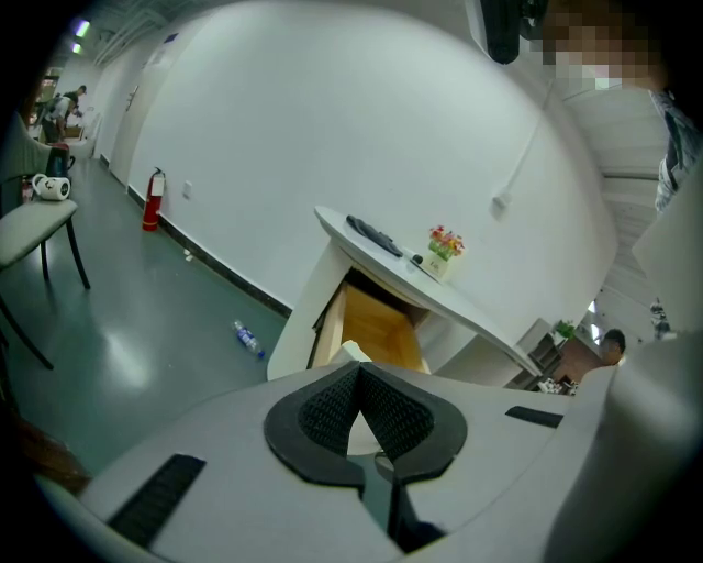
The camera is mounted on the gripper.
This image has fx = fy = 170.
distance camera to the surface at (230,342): 679 millimetres
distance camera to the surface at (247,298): 958 millimetres
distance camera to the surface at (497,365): 547 millimetres
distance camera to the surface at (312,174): 724 millimetres
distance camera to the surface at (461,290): 884 millimetres
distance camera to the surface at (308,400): 62 millimetres
